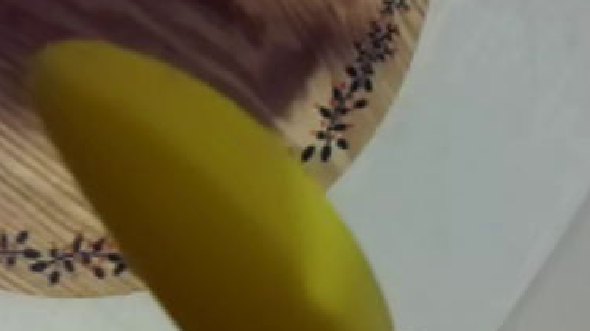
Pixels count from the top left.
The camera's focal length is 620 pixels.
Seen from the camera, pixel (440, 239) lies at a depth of 380 millimetres.
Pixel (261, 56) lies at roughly 283 millimetres from the camera.
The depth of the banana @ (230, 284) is 91 millimetres.
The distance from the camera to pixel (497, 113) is 356 millimetres.
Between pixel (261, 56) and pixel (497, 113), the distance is 156 millimetres.
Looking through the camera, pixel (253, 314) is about 91 millimetres away.
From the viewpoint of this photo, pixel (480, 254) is 401 millimetres away.
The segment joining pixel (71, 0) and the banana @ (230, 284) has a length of 192 millimetres.
